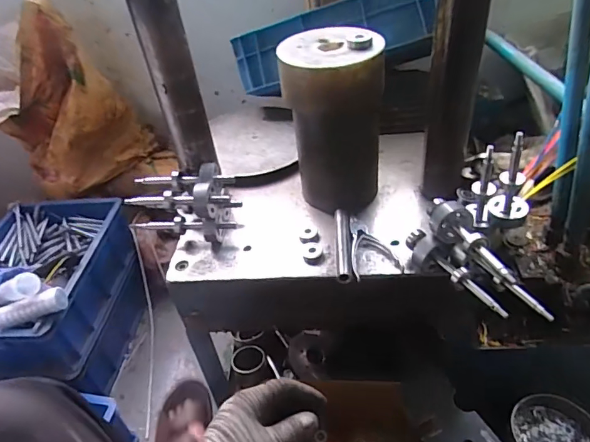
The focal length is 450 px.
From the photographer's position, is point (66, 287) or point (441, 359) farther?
point (66, 287)

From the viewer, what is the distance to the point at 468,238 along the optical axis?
1.790 ft

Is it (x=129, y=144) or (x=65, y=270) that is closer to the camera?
(x=65, y=270)

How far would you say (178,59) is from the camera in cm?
63.4

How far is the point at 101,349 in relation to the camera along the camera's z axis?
1015 millimetres

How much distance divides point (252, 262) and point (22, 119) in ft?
2.971

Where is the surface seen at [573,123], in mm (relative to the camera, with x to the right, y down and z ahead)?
(392, -138, 634)

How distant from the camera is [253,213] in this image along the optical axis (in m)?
0.769

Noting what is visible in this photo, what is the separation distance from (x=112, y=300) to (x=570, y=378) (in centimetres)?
94.8

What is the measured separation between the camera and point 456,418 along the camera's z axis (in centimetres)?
70.6

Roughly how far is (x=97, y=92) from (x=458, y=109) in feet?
3.048

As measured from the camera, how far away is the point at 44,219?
45.48 inches

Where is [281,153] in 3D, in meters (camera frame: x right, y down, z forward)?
(-0.026, -0.129, 0.864)

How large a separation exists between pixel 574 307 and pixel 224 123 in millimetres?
739

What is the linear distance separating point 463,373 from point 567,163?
36.3 cm

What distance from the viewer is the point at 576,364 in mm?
732

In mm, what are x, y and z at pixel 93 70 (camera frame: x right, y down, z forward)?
(-517, -386, 1153)

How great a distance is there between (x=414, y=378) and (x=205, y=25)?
104.2 cm

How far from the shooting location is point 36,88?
110.8 cm

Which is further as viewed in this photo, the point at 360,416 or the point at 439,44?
the point at 360,416

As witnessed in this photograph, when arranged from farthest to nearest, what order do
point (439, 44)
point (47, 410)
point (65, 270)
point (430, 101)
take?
point (65, 270) → point (430, 101) → point (439, 44) → point (47, 410)

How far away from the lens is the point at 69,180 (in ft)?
4.061

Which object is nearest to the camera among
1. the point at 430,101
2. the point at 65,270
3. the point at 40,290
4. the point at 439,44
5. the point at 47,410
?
the point at 47,410
